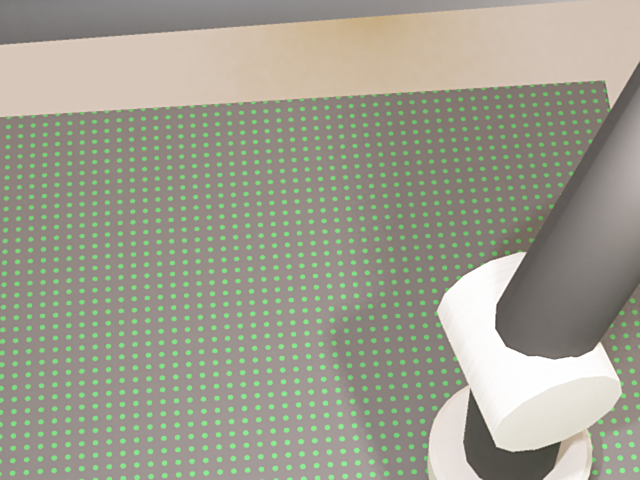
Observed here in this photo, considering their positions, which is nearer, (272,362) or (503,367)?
(503,367)

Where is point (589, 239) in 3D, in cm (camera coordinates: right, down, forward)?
(15.0, 0.0, 100.9)

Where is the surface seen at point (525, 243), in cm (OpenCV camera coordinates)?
(15.7, 0.3, 138.5)

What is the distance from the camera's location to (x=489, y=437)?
1.19 meters

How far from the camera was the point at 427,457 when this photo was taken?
1.29m

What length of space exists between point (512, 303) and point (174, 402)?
328mm

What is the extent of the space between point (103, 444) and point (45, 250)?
17.2 centimetres

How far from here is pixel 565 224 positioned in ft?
3.35

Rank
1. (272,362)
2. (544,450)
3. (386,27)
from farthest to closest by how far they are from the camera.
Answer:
1. (386,27)
2. (272,362)
3. (544,450)

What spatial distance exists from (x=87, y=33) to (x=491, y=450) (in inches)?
18.00

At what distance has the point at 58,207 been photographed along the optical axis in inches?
55.38

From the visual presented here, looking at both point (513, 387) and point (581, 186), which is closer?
point (581, 186)

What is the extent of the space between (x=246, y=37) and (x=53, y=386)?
1.23 meters

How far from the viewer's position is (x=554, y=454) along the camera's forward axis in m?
1.22

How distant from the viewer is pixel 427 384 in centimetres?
132.1

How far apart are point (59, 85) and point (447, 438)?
1310 mm

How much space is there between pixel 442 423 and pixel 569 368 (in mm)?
197

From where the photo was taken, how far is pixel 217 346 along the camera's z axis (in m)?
1.34

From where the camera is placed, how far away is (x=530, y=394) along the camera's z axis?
1.08m

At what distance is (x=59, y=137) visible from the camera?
4.731 ft

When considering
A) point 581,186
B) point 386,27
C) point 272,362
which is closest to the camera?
point 581,186

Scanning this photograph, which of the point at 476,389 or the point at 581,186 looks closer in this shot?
the point at 581,186

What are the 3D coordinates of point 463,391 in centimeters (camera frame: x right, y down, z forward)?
(10.1, 10.7, 128.0)
